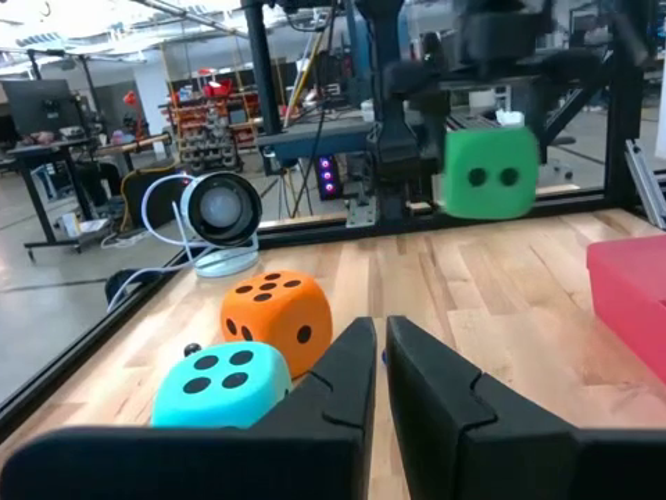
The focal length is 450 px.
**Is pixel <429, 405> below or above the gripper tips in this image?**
below

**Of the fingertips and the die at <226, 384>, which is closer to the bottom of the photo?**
the die at <226, 384>

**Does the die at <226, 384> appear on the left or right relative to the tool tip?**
left

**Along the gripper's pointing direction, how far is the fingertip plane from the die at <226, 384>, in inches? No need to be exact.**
6

